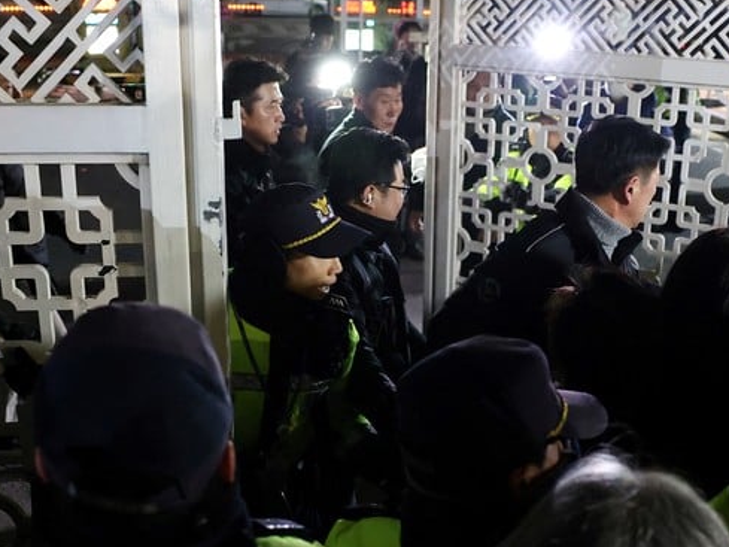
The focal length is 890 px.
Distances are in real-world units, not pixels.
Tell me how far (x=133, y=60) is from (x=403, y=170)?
1603 mm

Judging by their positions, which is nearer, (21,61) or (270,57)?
(21,61)

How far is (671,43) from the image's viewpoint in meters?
4.06

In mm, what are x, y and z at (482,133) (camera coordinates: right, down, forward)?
(619, -734, 4642)

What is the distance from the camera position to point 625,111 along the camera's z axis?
4771mm

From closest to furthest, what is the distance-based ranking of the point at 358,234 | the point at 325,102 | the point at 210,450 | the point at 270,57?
the point at 210,450 < the point at 358,234 < the point at 325,102 < the point at 270,57

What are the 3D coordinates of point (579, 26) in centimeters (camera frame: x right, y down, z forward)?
(103, -119, 424)

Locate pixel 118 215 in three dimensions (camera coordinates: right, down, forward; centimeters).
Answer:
(-256, -60, 933)

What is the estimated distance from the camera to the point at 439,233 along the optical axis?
4861 mm

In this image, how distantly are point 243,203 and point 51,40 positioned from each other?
216 centimetres

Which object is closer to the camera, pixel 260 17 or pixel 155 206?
pixel 155 206

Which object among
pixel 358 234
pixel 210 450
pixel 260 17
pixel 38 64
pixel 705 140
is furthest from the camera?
pixel 260 17

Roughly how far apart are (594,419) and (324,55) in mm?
6902

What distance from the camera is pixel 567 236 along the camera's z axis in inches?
131

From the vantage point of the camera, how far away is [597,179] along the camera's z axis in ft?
11.1

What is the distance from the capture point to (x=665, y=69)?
4.05 meters

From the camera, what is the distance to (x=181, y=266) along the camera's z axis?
2450mm

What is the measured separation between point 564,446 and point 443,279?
3069mm

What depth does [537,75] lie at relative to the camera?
440cm

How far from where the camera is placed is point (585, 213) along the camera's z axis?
3348mm

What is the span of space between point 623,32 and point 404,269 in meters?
3.30

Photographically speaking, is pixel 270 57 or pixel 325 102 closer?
pixel 325 102

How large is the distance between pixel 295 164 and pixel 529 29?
2029 mm
